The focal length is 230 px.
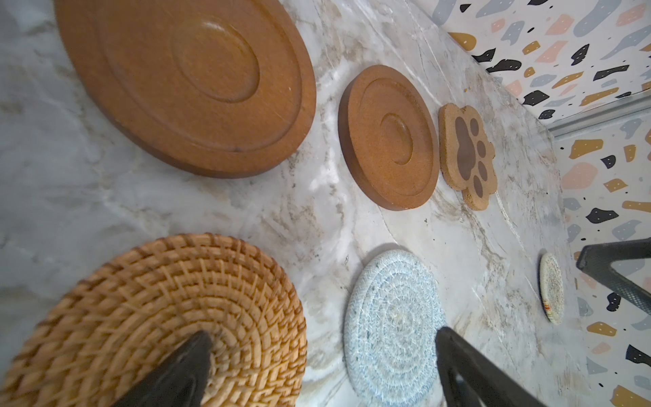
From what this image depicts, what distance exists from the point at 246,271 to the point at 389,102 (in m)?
0.16

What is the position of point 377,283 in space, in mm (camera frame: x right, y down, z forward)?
(38, 44, 157)

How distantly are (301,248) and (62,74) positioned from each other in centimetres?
12.1

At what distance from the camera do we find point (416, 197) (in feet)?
0.60

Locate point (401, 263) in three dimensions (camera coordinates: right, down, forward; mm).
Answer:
(61, 35, 173)

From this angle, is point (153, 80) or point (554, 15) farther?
point (554, 15)

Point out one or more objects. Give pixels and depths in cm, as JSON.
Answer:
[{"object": "rattan coaster", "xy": [151, 317], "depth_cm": 8.9}]

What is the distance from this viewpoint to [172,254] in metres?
0.10

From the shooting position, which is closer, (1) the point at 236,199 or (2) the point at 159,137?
(2) the point at 159,137

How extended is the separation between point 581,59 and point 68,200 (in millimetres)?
645

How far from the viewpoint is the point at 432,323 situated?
0.609 feet

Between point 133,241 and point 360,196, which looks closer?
point 133,241

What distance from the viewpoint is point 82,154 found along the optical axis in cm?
8.8

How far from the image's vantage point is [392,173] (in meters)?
0.18

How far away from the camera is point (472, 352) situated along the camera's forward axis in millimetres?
77

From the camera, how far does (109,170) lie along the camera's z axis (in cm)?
9.2

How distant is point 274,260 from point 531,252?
426 millimetres

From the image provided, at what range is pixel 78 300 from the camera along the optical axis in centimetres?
8.0
